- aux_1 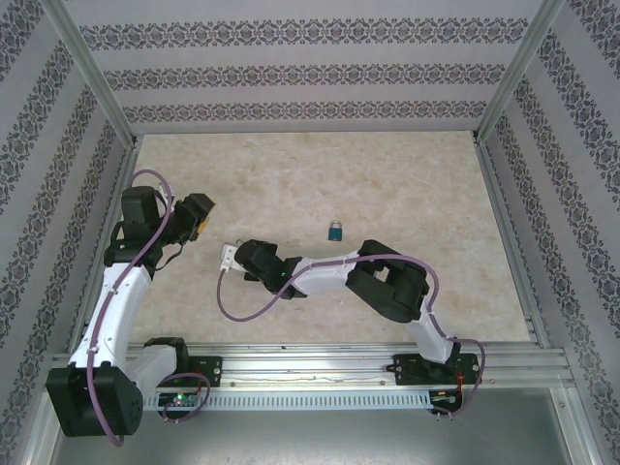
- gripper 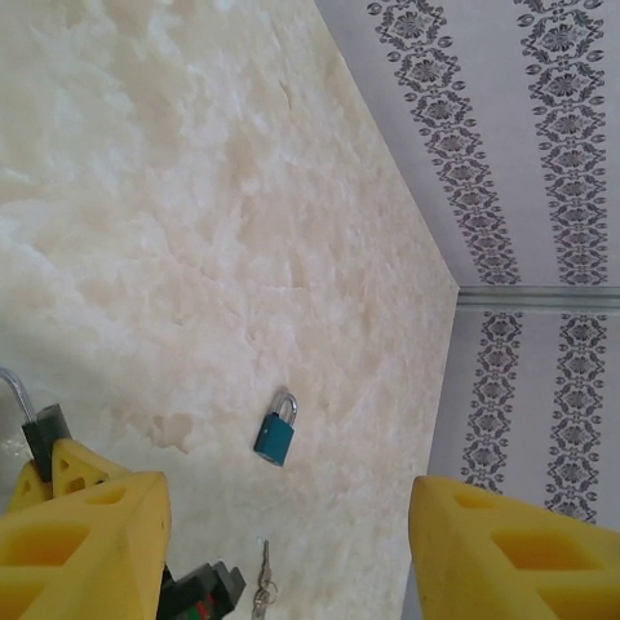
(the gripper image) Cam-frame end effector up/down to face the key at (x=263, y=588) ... down
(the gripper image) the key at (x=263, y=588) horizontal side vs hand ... left
